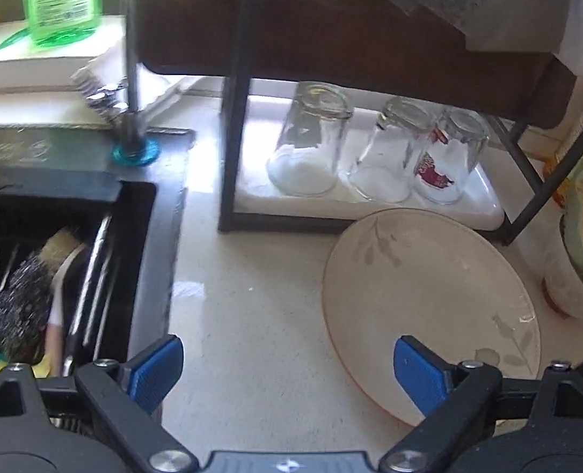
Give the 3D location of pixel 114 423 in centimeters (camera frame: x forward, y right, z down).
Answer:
(6.7, -3.5, 3.6)

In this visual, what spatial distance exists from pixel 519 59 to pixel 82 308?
1.333ft

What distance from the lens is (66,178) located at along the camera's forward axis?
315mm

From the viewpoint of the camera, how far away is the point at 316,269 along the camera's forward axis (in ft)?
1.008

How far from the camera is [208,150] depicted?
0.367m

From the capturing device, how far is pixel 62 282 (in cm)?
28.6

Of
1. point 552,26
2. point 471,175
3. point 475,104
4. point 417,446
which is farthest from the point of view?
point 471,175

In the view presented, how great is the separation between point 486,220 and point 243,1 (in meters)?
0.296

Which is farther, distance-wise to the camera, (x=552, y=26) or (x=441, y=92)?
(x=441, y=92)

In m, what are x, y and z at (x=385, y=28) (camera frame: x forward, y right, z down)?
(0.264, 0.070, -0.155)

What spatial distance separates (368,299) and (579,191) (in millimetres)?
201

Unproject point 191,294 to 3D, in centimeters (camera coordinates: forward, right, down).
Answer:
(27.3, -6.9, 4.0)

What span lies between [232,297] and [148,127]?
0.669 ft

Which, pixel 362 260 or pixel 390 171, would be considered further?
pixel 390 171

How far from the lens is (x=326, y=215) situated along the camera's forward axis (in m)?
0.321

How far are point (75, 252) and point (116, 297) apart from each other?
68 mm

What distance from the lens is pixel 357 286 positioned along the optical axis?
0.296 m

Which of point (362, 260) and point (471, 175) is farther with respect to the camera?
point (471, 175)

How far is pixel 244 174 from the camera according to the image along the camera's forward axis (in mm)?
344

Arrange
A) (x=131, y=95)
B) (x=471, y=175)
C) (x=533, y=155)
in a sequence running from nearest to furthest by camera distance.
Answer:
(x=131, y=95) < (x=471, y=175) < (x=533, y=155)

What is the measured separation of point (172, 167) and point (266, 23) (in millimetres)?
154

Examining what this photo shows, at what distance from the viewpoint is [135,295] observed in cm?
27.1

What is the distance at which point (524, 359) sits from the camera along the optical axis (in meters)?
0.261
